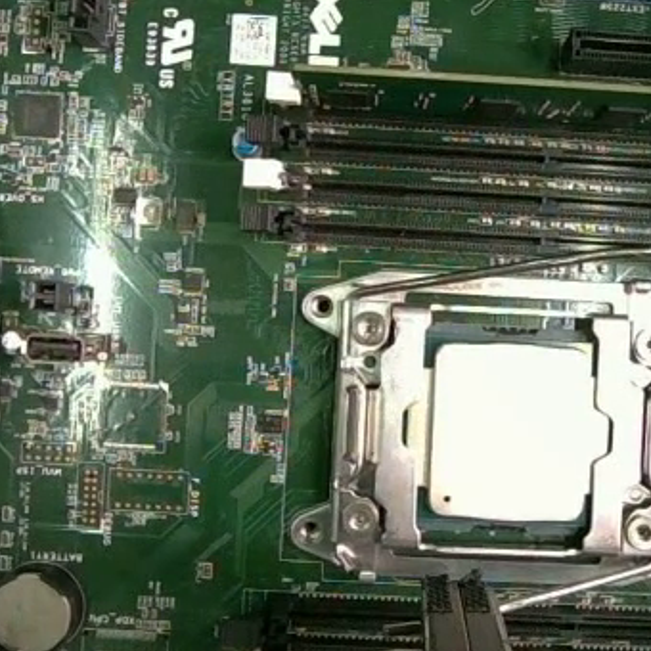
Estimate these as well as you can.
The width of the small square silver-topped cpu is 4.4 cm.
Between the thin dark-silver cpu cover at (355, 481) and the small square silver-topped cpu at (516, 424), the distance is 4.2 cm.
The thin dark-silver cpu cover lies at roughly 18.6 cm from the camera.
